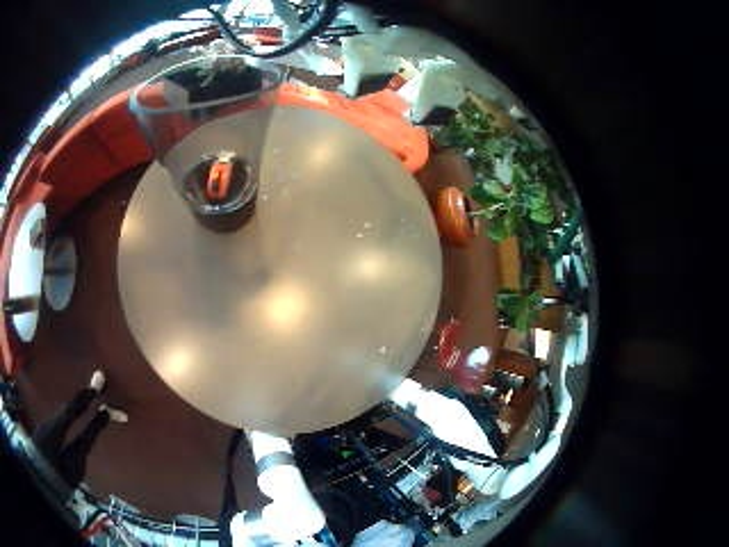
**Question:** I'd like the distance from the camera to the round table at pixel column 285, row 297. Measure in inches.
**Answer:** Around 13.0in

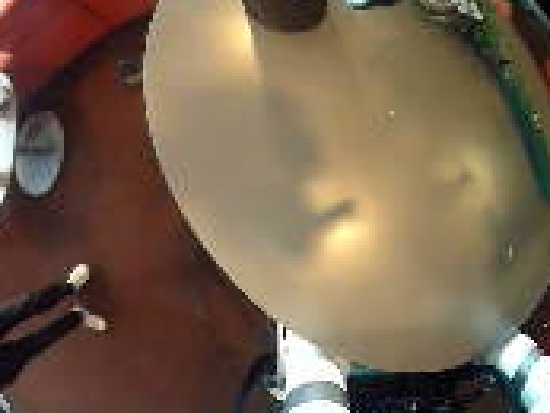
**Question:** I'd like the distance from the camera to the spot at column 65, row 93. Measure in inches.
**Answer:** Around 42.3in

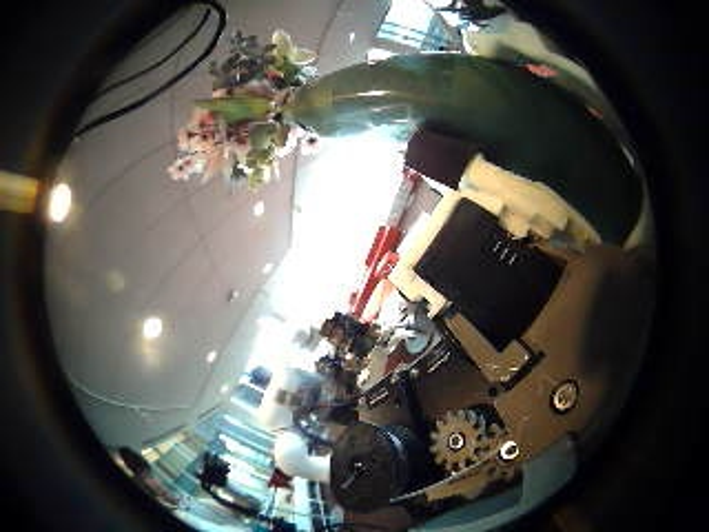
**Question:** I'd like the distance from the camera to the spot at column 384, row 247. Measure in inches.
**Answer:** Around 187.8in

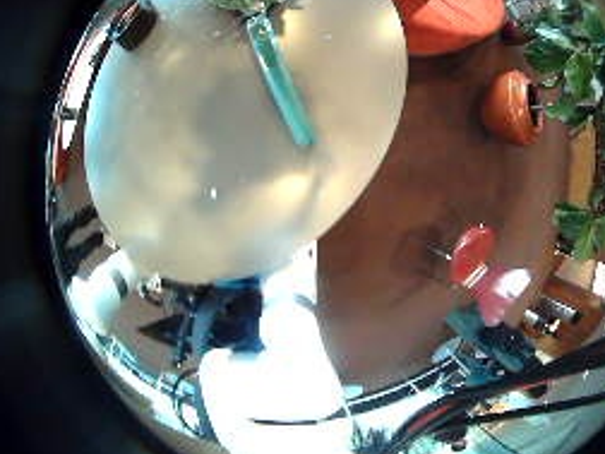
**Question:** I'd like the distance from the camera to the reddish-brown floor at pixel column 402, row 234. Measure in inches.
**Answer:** Around 48.0in

